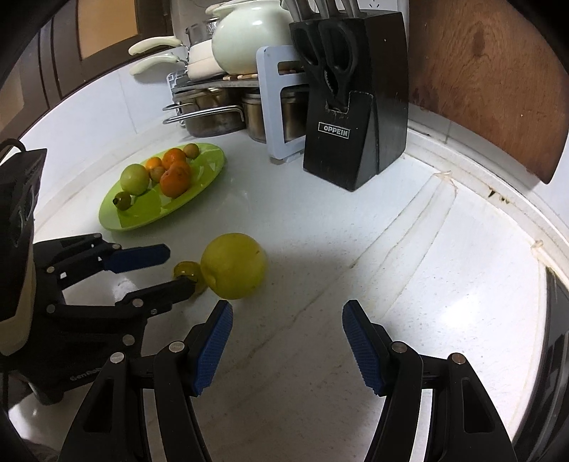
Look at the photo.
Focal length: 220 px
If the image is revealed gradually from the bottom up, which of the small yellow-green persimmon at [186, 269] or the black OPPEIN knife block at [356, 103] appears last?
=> the black OPPEIN knife block
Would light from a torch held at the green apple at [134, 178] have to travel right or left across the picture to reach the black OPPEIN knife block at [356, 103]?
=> right
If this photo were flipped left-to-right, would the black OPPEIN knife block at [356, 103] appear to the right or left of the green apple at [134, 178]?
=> left
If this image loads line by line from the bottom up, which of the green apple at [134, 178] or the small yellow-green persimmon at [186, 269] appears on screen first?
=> the small yellow-green persimmon
